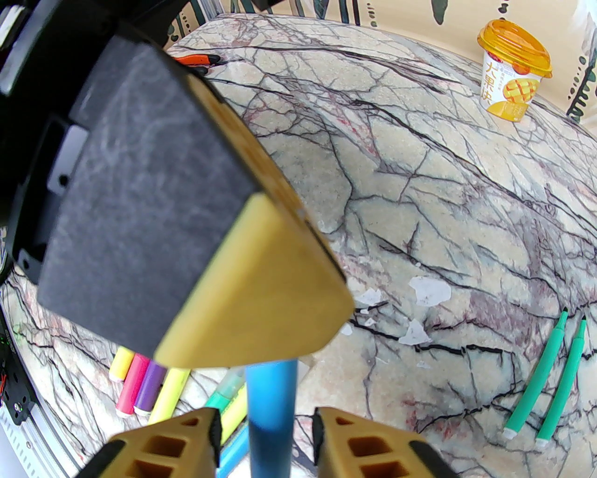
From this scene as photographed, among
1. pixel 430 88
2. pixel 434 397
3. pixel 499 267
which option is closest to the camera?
pixel 434 397

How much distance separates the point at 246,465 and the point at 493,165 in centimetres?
35.3

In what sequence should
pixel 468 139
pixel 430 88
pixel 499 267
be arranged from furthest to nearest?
pixel 430 88 > pixel 468 139 > pixel 499 267

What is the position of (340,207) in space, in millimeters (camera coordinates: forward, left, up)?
(268, -62, 30)

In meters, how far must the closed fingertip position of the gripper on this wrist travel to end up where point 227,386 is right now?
0.138

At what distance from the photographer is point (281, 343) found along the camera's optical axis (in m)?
0.061

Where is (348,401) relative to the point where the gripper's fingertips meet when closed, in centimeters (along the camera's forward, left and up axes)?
(10.7, -5.4, -6.5)

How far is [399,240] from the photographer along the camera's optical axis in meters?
0.242

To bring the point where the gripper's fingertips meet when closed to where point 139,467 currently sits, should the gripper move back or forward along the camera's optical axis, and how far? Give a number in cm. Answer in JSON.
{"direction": "back", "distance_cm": 3.9}

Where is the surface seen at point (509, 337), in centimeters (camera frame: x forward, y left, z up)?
(18.1, -19.2, -7.6)

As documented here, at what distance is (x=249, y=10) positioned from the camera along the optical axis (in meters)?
0.554

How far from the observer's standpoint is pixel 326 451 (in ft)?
0.220

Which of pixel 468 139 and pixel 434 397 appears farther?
pixel 468 139

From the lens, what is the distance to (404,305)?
0.218 meters

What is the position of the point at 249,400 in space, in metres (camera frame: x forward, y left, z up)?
(0.080, 0.006, -0.045)

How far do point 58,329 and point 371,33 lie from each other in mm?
603

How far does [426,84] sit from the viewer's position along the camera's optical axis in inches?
12.53

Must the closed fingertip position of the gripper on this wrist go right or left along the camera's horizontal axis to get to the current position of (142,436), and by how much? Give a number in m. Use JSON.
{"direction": "left", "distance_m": 0.034}

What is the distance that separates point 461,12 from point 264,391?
524mm

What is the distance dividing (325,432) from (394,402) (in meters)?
0.152

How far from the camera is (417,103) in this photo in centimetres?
30.5

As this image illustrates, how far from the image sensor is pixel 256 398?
3.07 inches

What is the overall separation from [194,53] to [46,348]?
485 millimetres

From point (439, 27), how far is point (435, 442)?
1.768 ft

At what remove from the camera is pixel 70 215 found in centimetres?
4.5

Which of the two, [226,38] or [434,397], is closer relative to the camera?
[434,397]

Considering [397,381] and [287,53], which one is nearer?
[397,381]
